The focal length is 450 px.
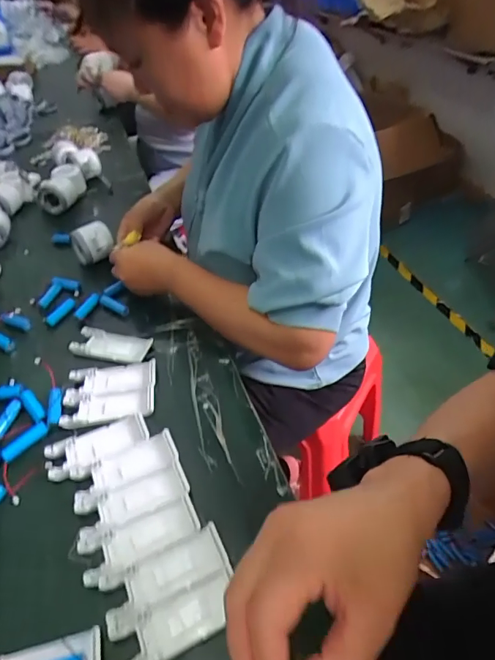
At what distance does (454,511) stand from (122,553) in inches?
11.02

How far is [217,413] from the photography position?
1.685 feet

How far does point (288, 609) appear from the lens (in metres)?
0.223

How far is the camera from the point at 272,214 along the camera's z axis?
491 mm

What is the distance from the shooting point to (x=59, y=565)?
0.399 metres

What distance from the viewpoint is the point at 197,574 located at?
1.259ft

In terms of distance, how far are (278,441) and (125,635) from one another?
43.2 cm

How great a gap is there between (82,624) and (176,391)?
0.248 meters

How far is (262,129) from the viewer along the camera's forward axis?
49.9 centimetres

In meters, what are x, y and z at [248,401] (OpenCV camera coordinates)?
(0.001, 0.084, 0.526)

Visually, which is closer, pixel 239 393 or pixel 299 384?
pixel 239 393

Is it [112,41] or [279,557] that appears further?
[112,41]

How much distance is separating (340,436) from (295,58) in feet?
2.154

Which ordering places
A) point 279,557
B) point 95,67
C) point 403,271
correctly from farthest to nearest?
point 403,271 → point 95,67 → point 279,557

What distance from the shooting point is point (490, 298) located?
1574mm

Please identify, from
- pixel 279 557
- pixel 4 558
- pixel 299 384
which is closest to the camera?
pixel 279 557

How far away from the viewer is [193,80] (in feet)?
1.849

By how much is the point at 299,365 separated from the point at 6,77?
74.13 inches

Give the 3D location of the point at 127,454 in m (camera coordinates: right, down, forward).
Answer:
(-0.127, 0.131, 0.474)

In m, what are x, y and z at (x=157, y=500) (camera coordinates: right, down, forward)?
(-0.088, 0.166, 0.435)

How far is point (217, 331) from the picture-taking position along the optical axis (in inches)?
23.00

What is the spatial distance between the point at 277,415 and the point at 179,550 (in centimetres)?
36.2

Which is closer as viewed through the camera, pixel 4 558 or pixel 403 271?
pixel 4 558
